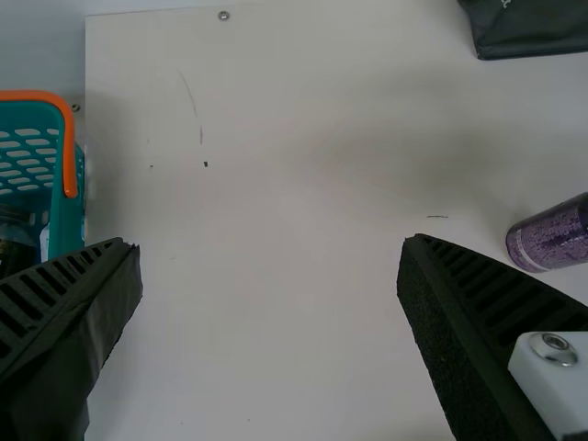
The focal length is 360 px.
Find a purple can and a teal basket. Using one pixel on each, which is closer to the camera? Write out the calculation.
Purple can: pixel (548, 241), depth ≈ 32.7 cm
Teal basket: pixel (31, 124), depth ≈ 38.0 cm
Depths: 32.7 < 38.0
Answer: purple can
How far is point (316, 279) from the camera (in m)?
0.359
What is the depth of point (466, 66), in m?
0.452
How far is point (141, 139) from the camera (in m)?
0.395
